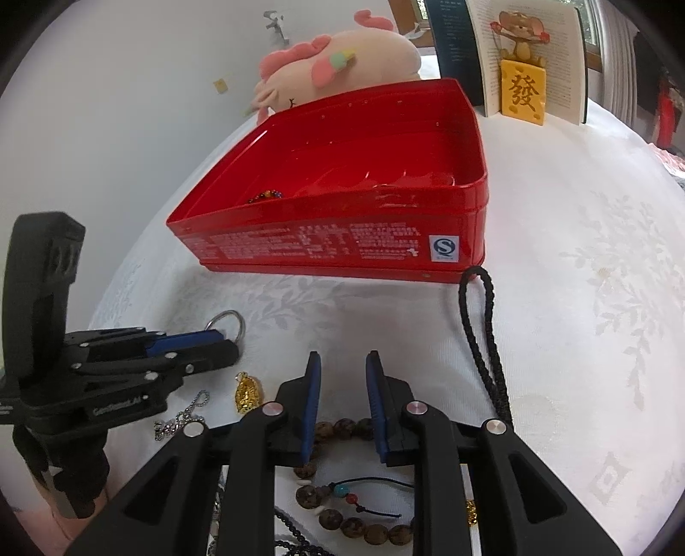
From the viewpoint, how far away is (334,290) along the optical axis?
0.175m

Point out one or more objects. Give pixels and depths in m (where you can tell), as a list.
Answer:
- pink plush toy (343, 64)
- tin (343, 248): 0.152 m
- black cord (484, 342)
- open book (567, 71)
- wooden bead bracelet (343, 428)

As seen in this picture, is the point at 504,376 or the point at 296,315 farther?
the point at 296,315

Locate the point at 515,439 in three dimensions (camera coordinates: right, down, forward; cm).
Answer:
(5.1, 4.4, 5.6)

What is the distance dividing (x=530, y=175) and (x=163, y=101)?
1.431m

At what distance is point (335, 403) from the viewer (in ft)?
0.431

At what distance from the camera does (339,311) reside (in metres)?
0.164

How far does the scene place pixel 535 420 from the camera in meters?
0.089

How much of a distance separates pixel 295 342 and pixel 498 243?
0.486 feet

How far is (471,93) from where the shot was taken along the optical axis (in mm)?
269

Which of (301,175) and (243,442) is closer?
(243,442)

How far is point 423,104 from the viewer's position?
23.8 centimetres

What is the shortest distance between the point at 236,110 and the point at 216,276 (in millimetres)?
1544

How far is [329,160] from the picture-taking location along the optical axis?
290 millimetres

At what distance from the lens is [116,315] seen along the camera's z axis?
0.958 ft

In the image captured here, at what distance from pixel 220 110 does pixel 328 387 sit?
1613mm

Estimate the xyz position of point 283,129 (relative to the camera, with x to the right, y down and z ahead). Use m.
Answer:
(-0.082, -0.229, 0.314)

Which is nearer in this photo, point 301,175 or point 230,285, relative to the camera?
point 230,285
